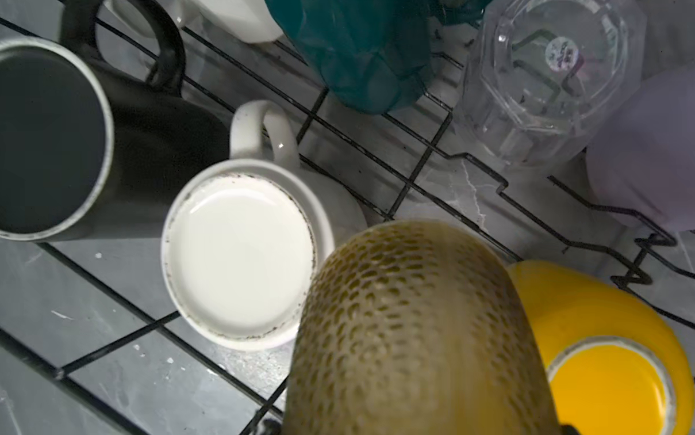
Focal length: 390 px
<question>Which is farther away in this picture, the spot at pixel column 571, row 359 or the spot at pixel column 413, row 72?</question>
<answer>The spot at pixel column 413, row 72.</answer>
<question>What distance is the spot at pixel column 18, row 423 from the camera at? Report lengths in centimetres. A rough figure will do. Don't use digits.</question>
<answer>Thirty-four centimetres.</answer>
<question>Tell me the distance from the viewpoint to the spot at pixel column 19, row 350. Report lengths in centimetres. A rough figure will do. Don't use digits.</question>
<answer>Nineteen centimetres.</answer>
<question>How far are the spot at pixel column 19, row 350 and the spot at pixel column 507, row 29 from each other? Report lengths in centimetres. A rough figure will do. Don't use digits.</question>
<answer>Twenty-four centimetres.</answer>
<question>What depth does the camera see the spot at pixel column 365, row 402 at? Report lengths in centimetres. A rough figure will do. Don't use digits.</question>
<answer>Seven centimetres.</answer>
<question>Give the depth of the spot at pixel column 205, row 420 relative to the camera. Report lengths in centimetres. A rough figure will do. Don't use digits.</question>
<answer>Thirty-one centimetres.</answer>
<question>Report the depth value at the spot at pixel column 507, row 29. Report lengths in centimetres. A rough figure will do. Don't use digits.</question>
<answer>Fifteen centimetres.</answer>
